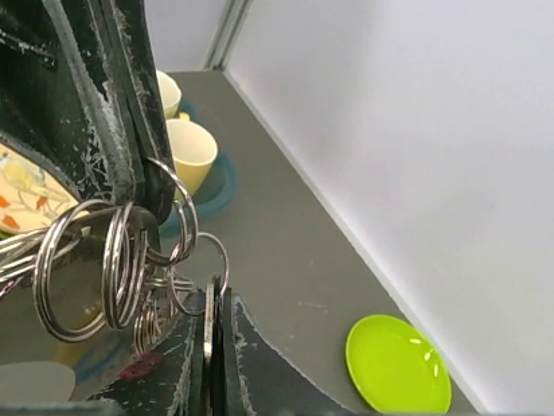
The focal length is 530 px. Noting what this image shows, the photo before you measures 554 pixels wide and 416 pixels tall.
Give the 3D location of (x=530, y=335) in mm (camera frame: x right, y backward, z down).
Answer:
(314, -672, 159)

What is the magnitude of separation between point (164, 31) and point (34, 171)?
0.416m

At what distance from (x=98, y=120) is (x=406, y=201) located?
0.713 m

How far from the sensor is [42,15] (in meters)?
0.105

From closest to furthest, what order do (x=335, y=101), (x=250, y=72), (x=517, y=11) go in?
(x=517, y=11)
(x=335, y=101)
(x=250, y=72)

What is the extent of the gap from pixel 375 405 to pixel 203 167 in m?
0.352

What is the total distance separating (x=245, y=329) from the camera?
4.56 inches

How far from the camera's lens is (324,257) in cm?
77.8

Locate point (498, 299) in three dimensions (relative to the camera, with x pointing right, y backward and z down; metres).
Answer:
(0.283, -0.697, 0.118)

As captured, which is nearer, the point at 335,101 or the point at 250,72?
the point at 335,101

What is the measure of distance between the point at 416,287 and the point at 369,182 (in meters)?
0.171

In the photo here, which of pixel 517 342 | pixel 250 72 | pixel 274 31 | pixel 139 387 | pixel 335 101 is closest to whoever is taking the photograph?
pixel 139 387

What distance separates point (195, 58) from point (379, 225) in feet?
1.564

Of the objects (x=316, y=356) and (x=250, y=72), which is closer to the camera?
(x=316, y=356)

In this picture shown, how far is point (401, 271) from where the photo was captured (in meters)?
0.801

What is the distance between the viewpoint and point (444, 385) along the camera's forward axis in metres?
0.685

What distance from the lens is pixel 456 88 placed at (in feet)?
2.278

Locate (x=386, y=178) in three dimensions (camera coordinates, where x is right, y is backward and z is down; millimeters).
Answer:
(159, -793, -42)

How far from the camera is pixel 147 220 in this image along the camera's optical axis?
10.4 centimetres

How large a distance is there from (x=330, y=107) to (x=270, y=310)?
353 mm

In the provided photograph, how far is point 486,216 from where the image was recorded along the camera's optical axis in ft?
2.270

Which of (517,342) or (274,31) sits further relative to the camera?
(274,31)

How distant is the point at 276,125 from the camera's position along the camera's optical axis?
0.946m
